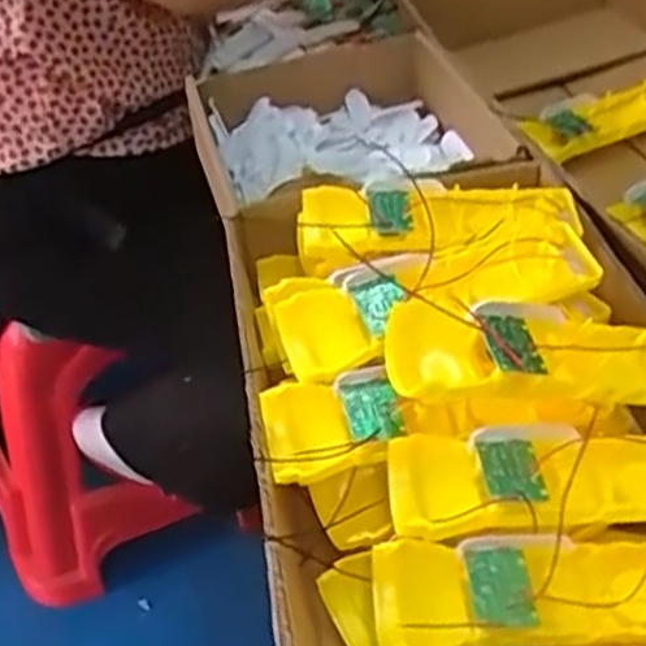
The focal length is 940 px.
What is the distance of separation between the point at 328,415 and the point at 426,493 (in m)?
0.06

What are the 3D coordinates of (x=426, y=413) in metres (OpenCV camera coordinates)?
(0.049, 0.043, 0.439)

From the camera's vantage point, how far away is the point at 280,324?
18.73 inches

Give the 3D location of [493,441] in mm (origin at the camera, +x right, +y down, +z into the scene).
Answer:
(77, 54, 424)

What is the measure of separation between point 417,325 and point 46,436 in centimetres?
85.3

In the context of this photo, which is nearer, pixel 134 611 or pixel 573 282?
pixel 573 282

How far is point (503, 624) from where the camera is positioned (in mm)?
383

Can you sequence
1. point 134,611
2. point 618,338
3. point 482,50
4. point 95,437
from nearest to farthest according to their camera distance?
point 618,338 < point 482,50 < point 95,437 < point 134,611

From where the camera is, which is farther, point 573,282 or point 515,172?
point 515,172

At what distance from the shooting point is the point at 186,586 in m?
1.31

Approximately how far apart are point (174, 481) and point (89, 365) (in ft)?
0.61

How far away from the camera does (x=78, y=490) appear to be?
1208 millimetres

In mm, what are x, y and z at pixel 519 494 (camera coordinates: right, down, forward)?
(84, 74, 402)

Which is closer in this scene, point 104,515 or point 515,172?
point 515,172

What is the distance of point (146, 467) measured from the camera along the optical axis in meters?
1.16

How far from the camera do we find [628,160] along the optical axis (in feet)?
2.27

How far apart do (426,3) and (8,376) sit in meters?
0.66

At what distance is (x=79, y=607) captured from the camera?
130.0 centimetres

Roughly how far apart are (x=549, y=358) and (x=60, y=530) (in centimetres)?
96.7

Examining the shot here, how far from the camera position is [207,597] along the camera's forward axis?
1289 millimetres

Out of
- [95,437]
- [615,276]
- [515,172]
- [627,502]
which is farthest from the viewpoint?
[95,437]

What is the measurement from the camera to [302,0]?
3.000 feet

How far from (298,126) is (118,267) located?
29.2 cm
